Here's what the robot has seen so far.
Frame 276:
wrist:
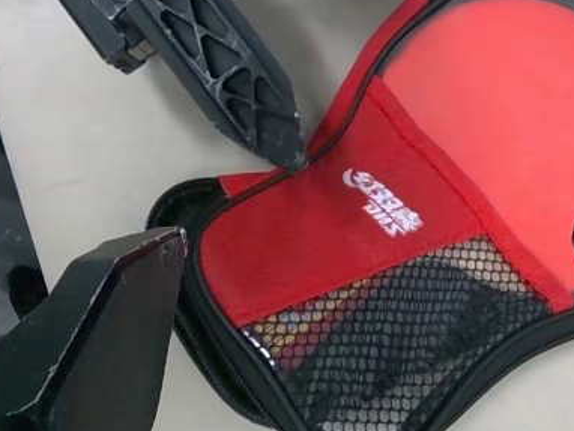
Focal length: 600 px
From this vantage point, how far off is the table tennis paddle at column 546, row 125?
The table tennis paddle at column 546, row 125 appears at a camera distance of 28.0 centimetres.
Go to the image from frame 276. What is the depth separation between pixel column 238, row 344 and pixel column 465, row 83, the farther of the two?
The difference in camera distance, pixel column 465, row 83 minus pixel column 238, row 344, is 5.6 centimetres.
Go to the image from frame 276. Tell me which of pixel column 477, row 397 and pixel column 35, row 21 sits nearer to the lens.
Of pixel column 477, row 397 and pixel column 35, row 21, the lower depth value goes to pixel column 477, row 397.
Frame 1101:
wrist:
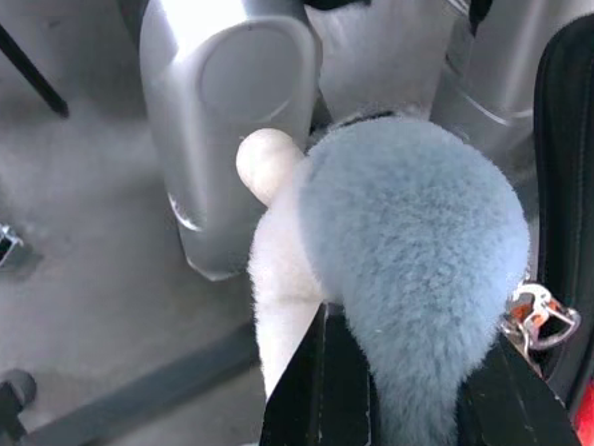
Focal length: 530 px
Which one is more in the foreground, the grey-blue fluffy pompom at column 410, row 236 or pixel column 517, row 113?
Looking at the grey-blue fluffy pompom at column 410, row 236 and pixel column 517, row 113, the camera sits closer to the grey-blue fluffy pompom at column 410, row 236.
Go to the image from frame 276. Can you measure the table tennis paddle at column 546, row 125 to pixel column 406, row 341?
Measured point to point, the table tennis paddle at column 546, row 125 and pixel column 406, row 341 are 13.1 centimetres apart.
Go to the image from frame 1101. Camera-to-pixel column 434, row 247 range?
The camera's distance to pixel column 434, row 247 comes out to 6.9 centimetres.
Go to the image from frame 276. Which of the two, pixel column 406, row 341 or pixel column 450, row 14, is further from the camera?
Comparing how far pixel column 406, row 341 and pixel column 450, row 14 are from the camera, the farther is pixel column 450, row 14.
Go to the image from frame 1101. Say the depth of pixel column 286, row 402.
From where the picture was taken, pixel column 286, row 402 is about 6.5 centimetres away.
